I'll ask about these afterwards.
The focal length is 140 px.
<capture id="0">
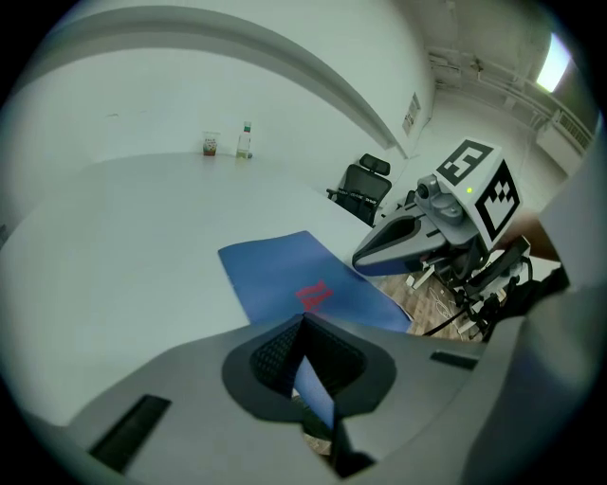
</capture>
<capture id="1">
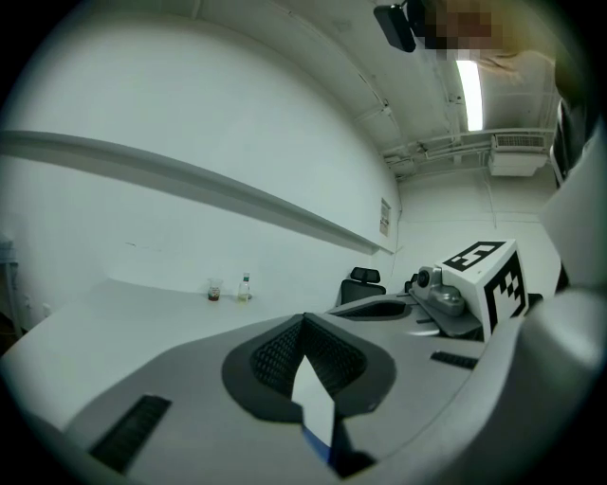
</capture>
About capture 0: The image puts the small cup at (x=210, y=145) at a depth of 22.2 inches.
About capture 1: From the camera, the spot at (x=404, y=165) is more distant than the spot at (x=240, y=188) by 47.9 inches.
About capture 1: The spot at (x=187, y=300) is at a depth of 24.6 inches.
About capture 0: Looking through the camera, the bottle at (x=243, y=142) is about 24.8 inches away.
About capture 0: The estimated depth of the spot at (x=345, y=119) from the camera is 39.5 inches.
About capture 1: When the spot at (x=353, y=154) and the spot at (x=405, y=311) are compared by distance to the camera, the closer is the spot at (x=405, y=311).
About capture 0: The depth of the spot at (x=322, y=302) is 6.0 inches.
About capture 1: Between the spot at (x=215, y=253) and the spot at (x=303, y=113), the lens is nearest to the spot at (x=215, y=253).
